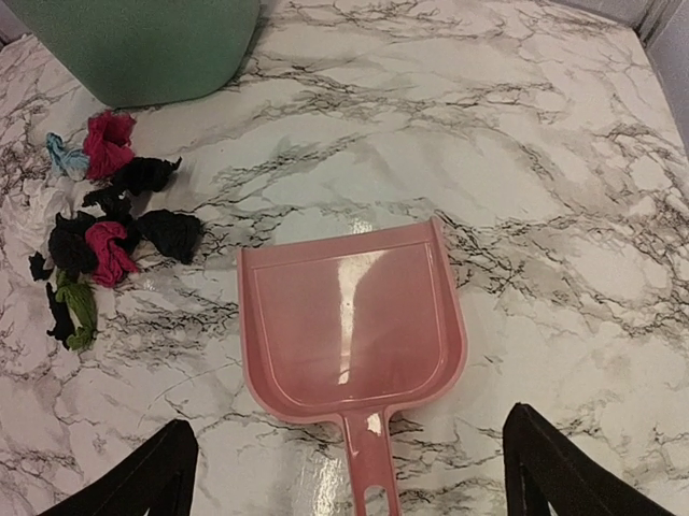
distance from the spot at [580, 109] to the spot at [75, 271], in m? Somewhere around 0.482 m.
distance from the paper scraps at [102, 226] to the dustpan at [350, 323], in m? Somewhere around 0.208 m.
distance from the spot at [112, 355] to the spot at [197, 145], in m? Somewhere around 0.195 m.
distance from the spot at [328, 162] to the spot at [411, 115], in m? Somewhere around 0.085 m.
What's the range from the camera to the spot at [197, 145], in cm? It's about 30.8 cm away.
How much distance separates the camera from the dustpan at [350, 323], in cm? Depth: 24.9 cm.
